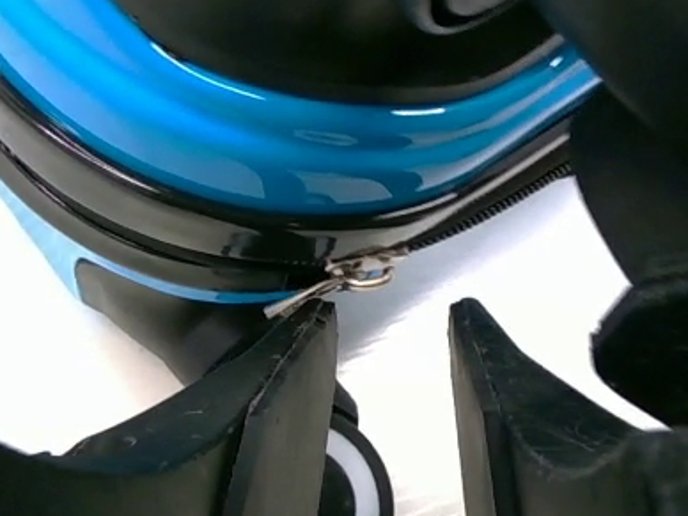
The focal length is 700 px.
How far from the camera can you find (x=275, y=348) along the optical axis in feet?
0.405

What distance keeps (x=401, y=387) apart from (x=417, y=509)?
0.140 feet

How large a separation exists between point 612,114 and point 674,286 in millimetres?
25

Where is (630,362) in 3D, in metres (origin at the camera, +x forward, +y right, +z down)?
(0.064, 0.028, 0.010)

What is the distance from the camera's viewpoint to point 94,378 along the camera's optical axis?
22.6cm

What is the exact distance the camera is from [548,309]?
0.289 metres

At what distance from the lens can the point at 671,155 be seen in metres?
0.067

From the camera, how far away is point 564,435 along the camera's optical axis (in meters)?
0.076

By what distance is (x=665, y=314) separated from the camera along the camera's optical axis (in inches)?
2.34

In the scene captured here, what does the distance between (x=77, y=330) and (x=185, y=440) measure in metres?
0.163

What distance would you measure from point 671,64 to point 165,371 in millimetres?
203

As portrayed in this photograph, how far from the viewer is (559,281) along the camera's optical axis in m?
0.297

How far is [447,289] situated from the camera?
27.8 cm

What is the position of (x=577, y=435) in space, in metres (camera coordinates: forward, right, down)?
(0.076, 0.026, 0.020)

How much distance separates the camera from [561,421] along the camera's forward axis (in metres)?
0.082

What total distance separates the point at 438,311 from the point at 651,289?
21.4 centimetres

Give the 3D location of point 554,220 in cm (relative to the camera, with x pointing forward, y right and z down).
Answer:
(30.9, 9.6, -1.7)
